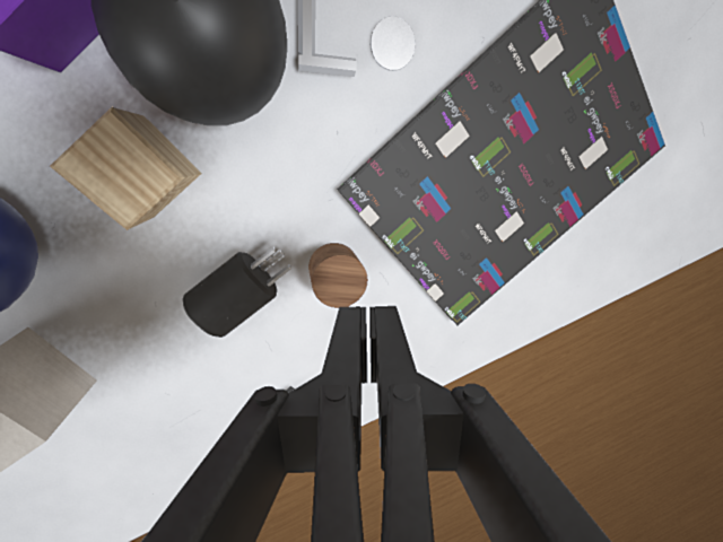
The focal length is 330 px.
**What's the range from the camera to the ball at 198,54?**
0.107 m.

**If the jaws kept going straight ahead, would they pass within 0.04 m of the cylinder at 337,276? Return a boolean.**
True

**How far must the end effector move forward until its tips are level with the cylinder at 337,276?**
The cylinder at 337,276: 0.065 m.

**How distant is the coin at 392,43 from the gripper fingertips?**
About 0.150 m from the coin at 392,43.

**Out of the cube at 127,167 and the book at 510,154, which is closer to the end effector?**
The cube is closer.

**Suppose you drive the end effector forward by 0.025 m. Would you still come up short of the plug at 233,293? Return a boolean.**
True

**you're the gripper. is pixel 99,523 less than 0.2 m from your fingertips? Return a boolean.**
False

